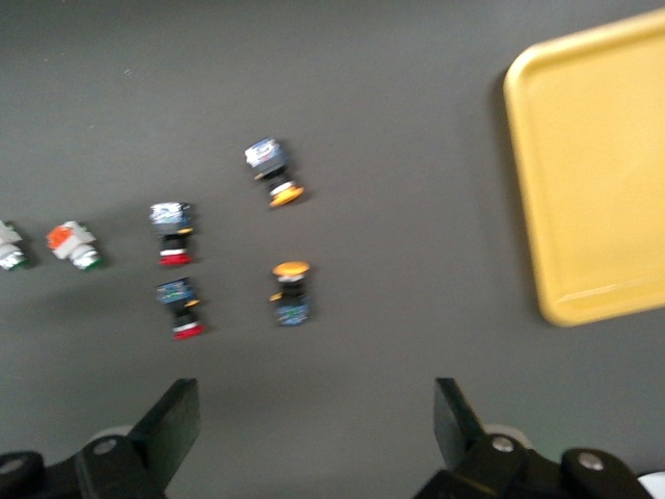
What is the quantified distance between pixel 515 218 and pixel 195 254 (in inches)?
16.36

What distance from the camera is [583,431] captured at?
1.801 ft

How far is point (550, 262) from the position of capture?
19.31 inches

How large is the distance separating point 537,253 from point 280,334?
1.131 ft

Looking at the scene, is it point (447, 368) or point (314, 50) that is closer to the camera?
point (314, 50)

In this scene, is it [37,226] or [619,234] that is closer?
[619,234]

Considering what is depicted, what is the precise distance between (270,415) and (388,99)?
45.2cm

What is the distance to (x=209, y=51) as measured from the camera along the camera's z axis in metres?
0.489

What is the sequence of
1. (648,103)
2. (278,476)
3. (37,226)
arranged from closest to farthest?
(648,103), (37,226), (278,476)

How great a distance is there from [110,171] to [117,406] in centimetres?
33.5

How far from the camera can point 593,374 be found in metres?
0.534

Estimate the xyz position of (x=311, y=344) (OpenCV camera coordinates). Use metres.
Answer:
(-0.033, 0.127, 0.547)

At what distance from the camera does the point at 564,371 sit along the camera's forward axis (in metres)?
0.535

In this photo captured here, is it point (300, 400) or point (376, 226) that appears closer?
point (376, 226)

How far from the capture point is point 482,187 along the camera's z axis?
1.638ft

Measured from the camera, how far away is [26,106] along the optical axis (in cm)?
51.0

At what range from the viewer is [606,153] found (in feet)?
1.584

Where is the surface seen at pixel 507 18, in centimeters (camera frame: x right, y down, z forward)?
(20.1, -27.2, 46.5)

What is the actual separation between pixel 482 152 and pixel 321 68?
222 millimetres

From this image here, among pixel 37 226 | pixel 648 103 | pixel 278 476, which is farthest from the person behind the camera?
pixel 278 476

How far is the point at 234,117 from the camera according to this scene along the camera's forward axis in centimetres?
50.1

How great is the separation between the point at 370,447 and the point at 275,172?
40.2 centimetres

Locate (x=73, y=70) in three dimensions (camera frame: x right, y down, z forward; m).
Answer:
(-0.329, -0.227, 0.500)
